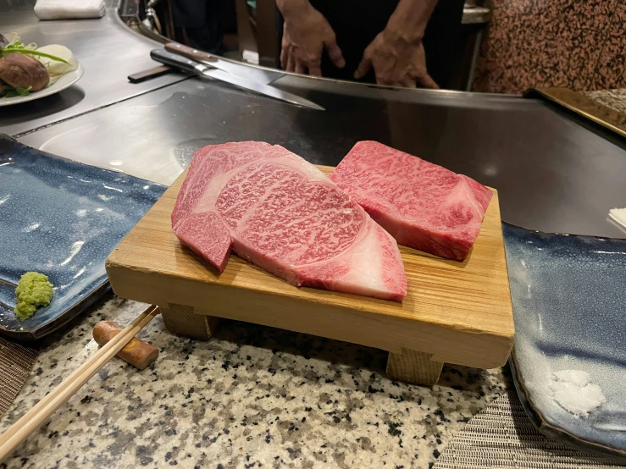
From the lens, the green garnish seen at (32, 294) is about 38.5 cm away.
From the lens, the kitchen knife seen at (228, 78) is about 72.4 cm away.
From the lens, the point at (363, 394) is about 36.7 cm away.
